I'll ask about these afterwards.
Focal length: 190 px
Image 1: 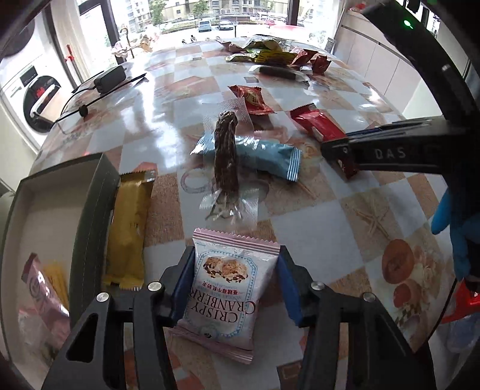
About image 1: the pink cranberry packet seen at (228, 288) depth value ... 9.7 centimetres
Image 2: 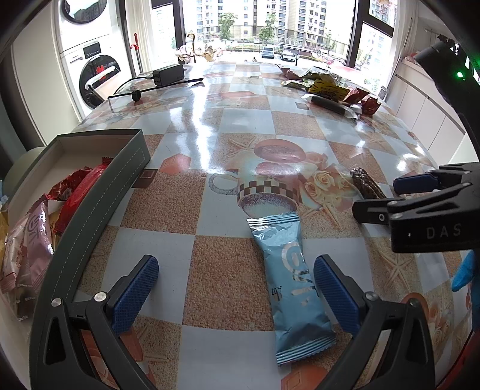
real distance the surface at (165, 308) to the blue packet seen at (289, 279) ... 7.6 centimetres
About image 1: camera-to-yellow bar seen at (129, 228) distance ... 11.9 centimetres
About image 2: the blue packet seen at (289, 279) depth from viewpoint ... 9.3 centimetres
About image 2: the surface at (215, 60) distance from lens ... 125.3 centimetres
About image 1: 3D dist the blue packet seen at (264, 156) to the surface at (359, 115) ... 19.6 centimetres
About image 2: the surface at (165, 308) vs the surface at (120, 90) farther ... the surface at (120, 90)
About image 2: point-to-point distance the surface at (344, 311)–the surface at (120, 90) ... 58.2 centimetres
